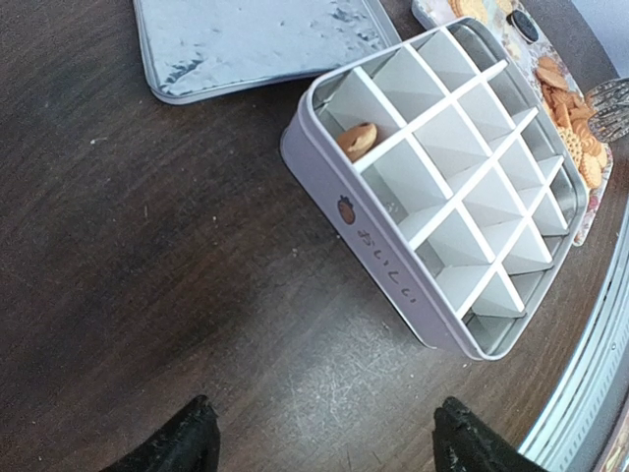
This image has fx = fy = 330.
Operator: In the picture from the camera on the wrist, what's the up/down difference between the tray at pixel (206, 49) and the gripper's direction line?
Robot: Up 12.9 centimetres.
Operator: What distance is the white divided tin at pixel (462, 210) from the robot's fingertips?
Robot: 12.9 centimetres.
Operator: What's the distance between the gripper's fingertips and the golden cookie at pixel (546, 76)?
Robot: 39.6 centimetres.
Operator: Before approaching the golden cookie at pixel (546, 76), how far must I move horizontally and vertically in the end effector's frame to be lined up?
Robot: Right 24.7 centimetres / up 14.6 centimetres.
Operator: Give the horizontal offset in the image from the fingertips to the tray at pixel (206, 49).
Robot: Left 7.8 centimetres.
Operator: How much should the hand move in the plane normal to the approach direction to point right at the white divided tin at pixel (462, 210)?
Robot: Right 7.4 centimetres / up 3.5 centimetres.
